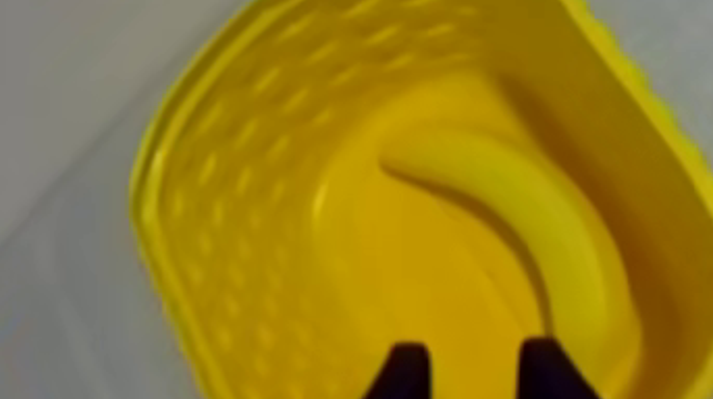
### what is distance between the spot at pixel <173, 183> and the yellow basket at <244, 235>
A rough figure will do.
5 cm.

### From the spot at pixel <599, 215>, how far is the spot at pixel <344, 350>? A rough figure will do.
13 cm.

### What's the distance from my viewpoint to the yellow basket at <244, 235>? A rough figure will do.
37 cm.

### which is deeper the spot at pixel <173, 183> or the spot at pixel <48, 171>
The spot at pixel <48, 171>.

### Is the spot at pixel <599, 215> farther from the camera than the spot at pixel <200, 5>, or is it the other way around?
The spot at pixel <200, 5>.

### which one is more distant the spot at pixel <344, 350> or the spot at pixel <605, 154>
The spot at pixel <344, 350>.

### Is the spot at pixel <524, 98> at less than 50 cm from the camera? Reply YES or NO.
YES.

